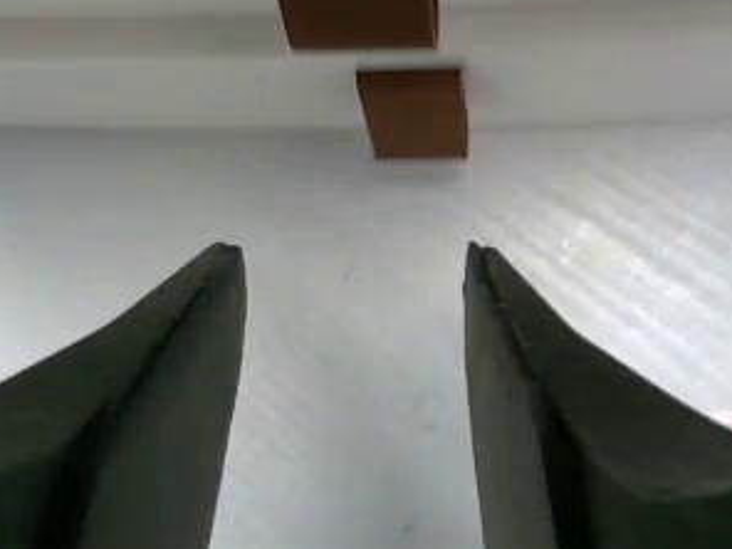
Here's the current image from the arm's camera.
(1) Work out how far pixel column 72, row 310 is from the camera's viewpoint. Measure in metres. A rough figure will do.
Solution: about 0.25 metres
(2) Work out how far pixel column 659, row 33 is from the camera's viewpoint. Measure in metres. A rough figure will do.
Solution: about 0.15 metres
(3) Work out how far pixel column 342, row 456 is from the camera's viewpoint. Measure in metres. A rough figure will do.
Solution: about 0.24 metres
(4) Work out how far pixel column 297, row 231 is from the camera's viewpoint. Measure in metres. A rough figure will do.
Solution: about 0.24 metres
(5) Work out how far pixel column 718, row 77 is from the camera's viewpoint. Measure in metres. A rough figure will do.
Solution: about 0.18 metres
